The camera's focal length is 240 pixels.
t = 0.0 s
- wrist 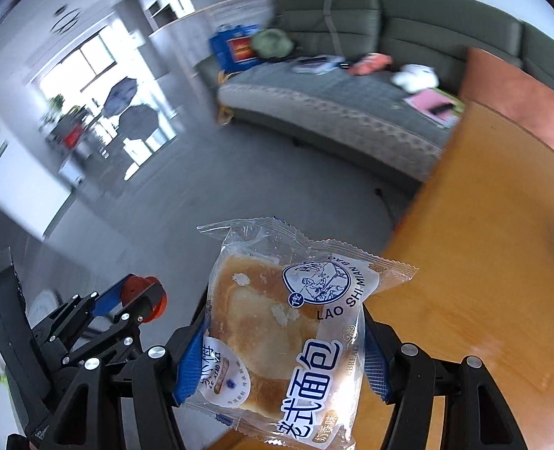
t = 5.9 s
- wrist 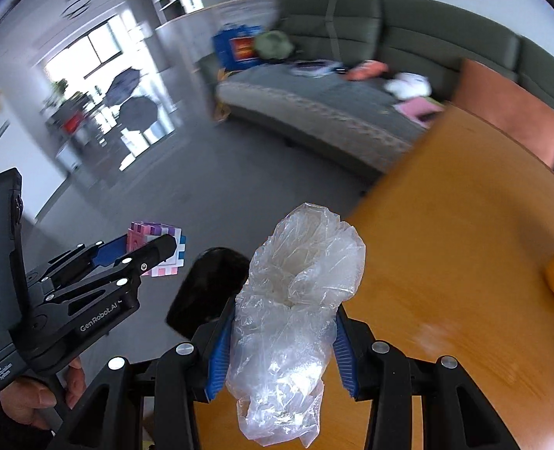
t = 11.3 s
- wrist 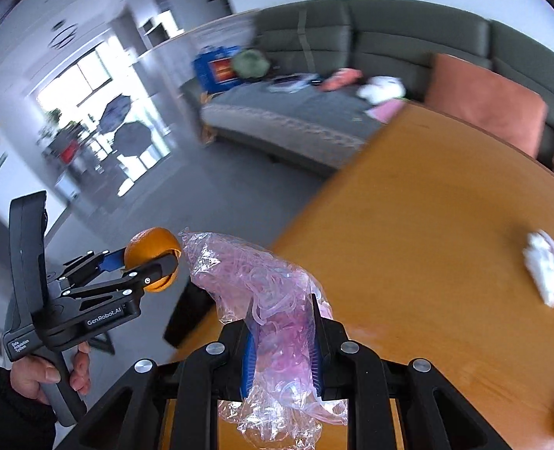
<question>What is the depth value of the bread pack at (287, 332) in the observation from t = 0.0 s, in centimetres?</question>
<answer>It's roughly 8.8 centimetres from the lens.</answer>
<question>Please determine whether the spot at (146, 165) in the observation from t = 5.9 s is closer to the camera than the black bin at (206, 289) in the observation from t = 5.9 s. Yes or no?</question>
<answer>No</answer>
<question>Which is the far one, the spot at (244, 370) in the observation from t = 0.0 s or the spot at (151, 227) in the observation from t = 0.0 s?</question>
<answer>The more distant is the spot at (151, 227) in the observation from t = 0.0 s.</answer>
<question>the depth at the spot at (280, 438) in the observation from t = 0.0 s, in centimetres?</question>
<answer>The spot at (280, 438) in the observation from t = 0.0 s sits about 7.1 centimetres away.</answer>
